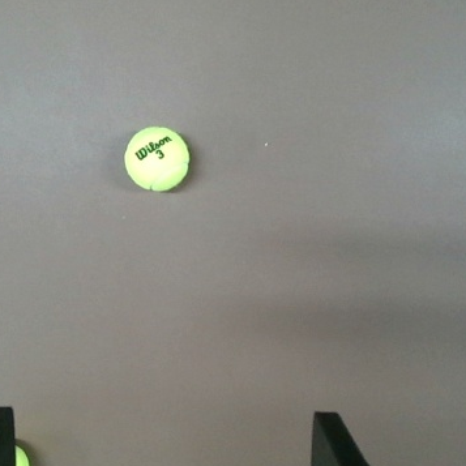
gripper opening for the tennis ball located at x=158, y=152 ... 6.4 cm
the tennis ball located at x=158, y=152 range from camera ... 52.2 cm
